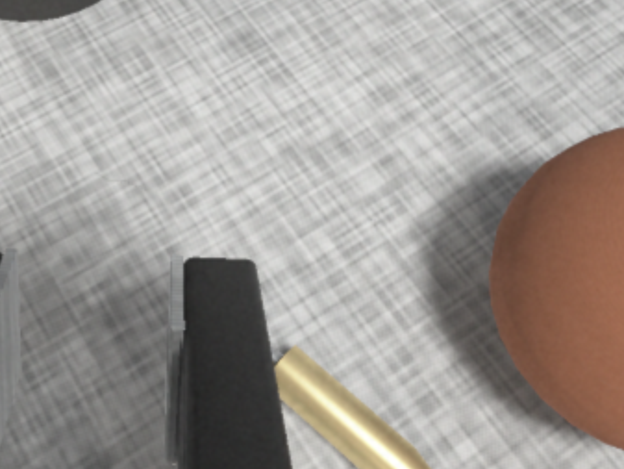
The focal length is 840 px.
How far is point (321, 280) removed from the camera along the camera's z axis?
0.594 ft

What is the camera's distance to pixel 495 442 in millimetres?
174

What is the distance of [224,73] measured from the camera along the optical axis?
19.8 cm

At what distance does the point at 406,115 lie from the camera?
0.654 feet

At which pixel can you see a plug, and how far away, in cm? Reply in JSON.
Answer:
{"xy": [352, 427], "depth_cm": 16.1}

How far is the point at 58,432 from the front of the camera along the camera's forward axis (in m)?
0.162

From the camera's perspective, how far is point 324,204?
0.188 metres

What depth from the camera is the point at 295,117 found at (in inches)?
7.69
